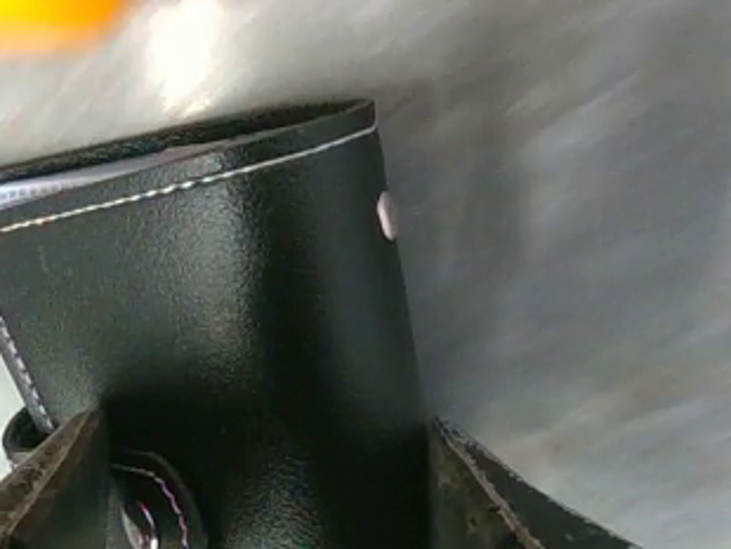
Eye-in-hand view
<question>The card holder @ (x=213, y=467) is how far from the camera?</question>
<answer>Approximately 5.4 inches.</answer>
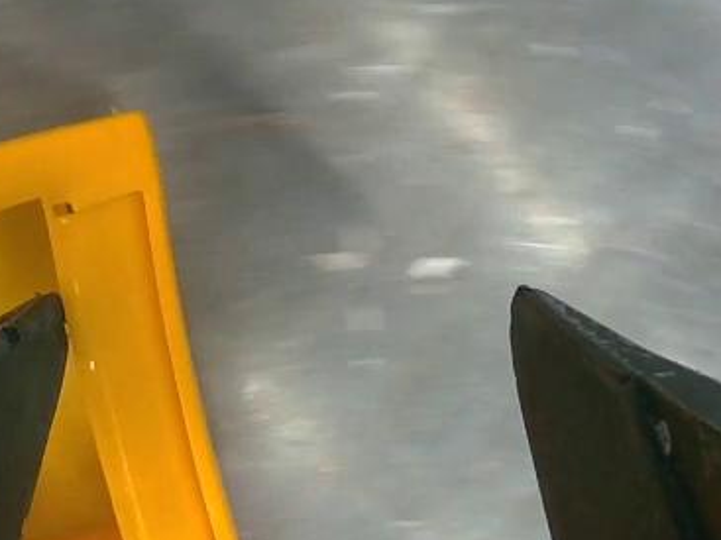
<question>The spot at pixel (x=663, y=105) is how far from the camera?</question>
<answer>Approximately 8.1 inches.</answer>
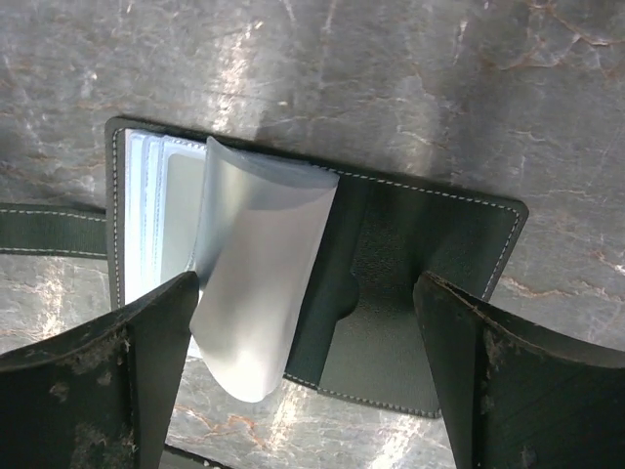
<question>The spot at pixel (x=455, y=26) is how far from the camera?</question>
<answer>Approximately 4.7 inches.</answer>
